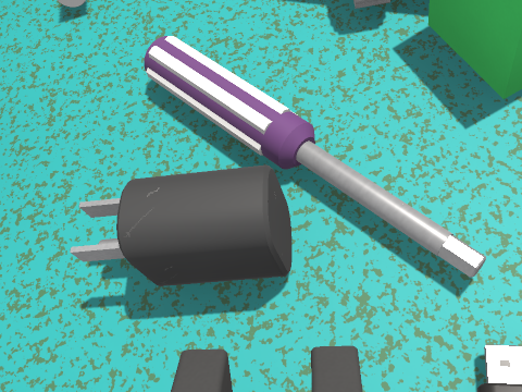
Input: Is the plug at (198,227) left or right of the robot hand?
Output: left
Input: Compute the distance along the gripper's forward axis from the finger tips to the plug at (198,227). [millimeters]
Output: around 20 millimeters
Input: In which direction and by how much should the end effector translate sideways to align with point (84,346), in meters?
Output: 0.054 meters left
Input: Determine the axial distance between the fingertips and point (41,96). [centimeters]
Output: around 10.5 centimeters
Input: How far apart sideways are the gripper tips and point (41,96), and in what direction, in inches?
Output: 3.5 inches left
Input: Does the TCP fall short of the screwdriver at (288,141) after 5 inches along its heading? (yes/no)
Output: no
